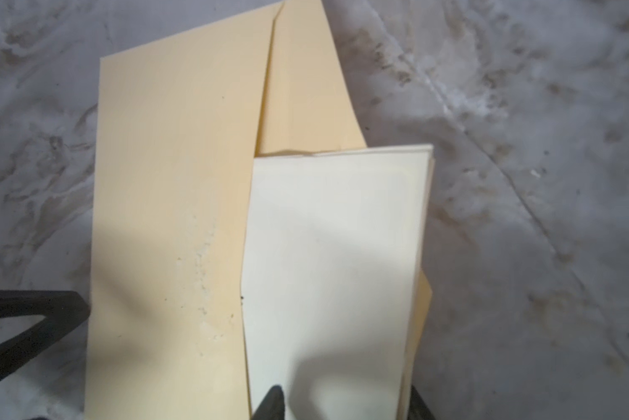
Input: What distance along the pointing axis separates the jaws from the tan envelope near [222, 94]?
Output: about 7.6 centimetres
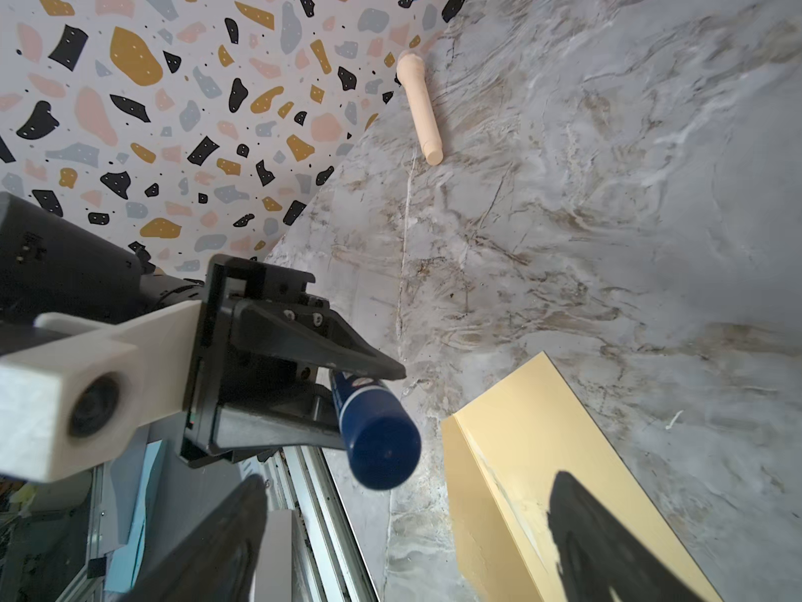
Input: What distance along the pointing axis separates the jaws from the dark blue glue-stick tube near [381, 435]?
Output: about 1.8 centimetres
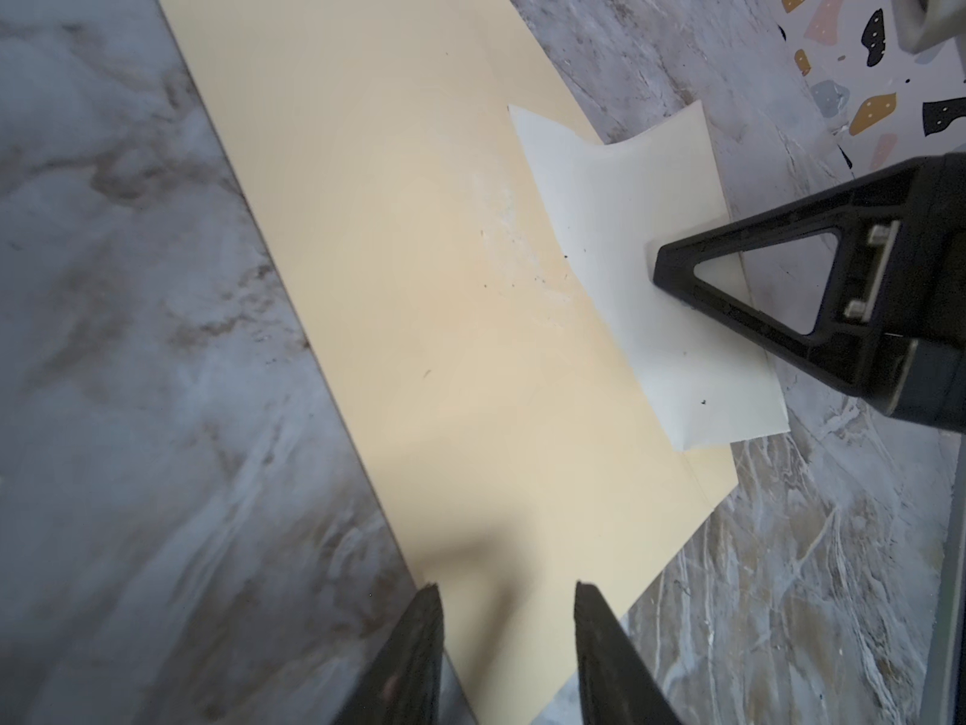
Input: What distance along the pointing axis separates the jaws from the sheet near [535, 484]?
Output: about 3.4 centimetres
